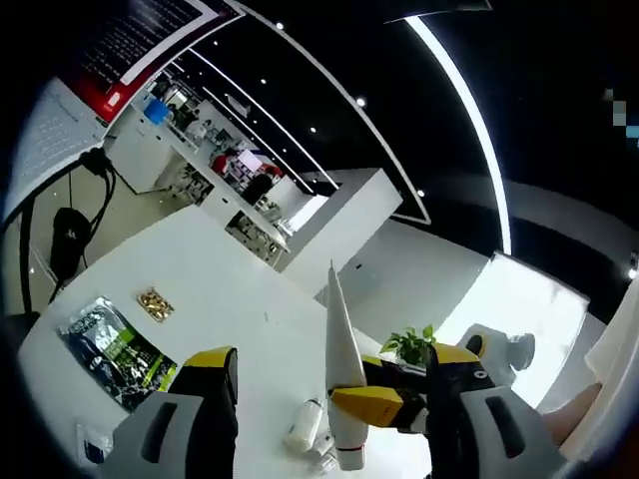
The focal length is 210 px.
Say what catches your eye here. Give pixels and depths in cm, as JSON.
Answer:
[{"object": "upright white tube", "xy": [341, 373], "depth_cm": 12.7}]

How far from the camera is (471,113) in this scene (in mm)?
1080

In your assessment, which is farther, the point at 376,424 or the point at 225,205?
the point at 225,205

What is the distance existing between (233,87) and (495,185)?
19.303 ft

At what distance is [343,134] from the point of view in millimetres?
3162

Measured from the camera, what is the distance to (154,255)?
35.6 cm

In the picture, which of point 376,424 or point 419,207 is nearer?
point 376,424

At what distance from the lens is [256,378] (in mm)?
337

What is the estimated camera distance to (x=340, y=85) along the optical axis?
2046mm

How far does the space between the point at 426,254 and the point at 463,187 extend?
51.95 inches

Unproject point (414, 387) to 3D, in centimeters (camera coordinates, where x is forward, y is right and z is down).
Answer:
(15.7, 8.1, 12.8)

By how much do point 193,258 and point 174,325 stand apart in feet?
0.941

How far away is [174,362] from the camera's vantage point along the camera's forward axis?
21.1 cm

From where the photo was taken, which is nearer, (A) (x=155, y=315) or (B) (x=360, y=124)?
(A) (x=155, y=315)

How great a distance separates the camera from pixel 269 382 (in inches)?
13.94

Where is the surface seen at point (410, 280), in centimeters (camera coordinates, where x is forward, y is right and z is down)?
(309.2, 126.7, 45.3)

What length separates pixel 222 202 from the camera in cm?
205.1

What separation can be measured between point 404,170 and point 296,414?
313.9 centimetres
